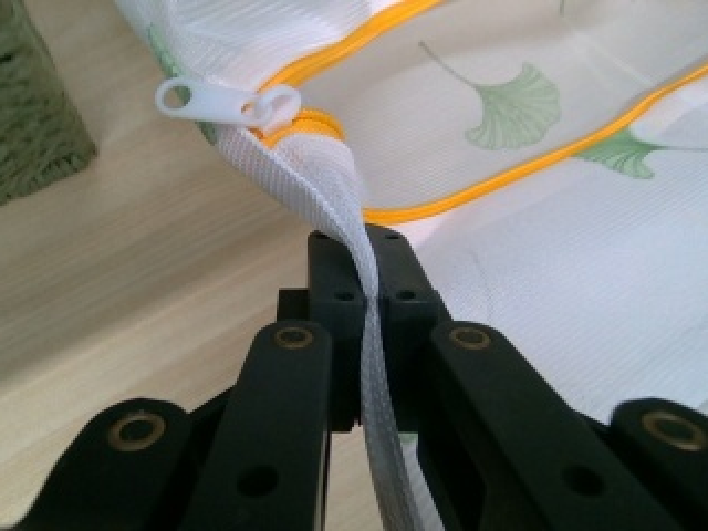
- depth at the white fabric located at (370, 282) (inches): 3.7
- further back: the spot at pixel (164, 430) or the spot at pixel (180, 297): spot at pixel (180, 297)
- the spot at pixel (34, 319) distance from the white fabric located at (370, 282) (inches): 5.0
